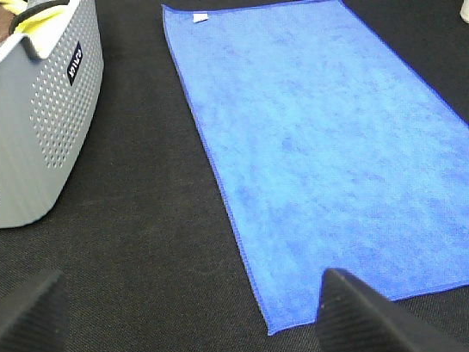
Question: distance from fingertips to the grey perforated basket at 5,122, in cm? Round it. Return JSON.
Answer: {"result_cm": 28}

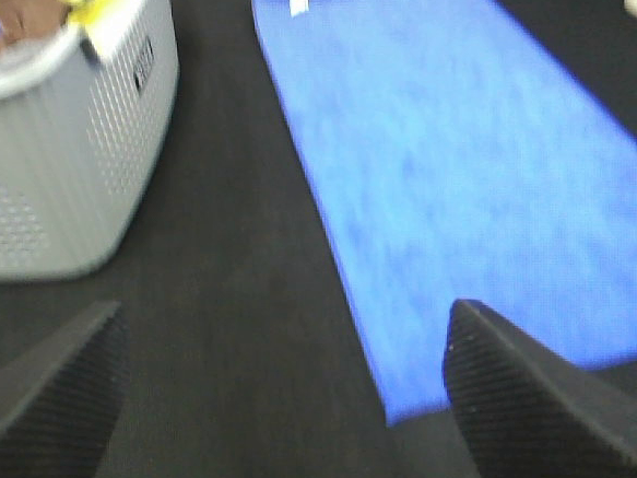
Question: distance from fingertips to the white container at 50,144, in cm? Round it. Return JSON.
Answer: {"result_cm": 28}

